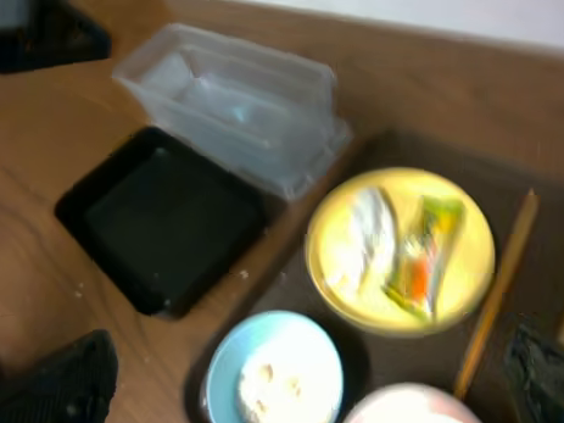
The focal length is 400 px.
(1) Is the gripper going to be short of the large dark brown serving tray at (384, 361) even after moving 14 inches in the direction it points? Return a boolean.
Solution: false
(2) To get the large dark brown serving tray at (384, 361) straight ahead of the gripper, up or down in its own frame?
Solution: down
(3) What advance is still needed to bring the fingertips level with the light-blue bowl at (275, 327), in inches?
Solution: 8.9
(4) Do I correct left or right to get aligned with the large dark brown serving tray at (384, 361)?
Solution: right
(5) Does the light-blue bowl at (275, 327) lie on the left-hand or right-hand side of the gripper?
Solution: left
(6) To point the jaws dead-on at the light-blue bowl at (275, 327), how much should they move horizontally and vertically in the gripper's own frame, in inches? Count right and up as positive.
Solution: (-1.1, -7.1)
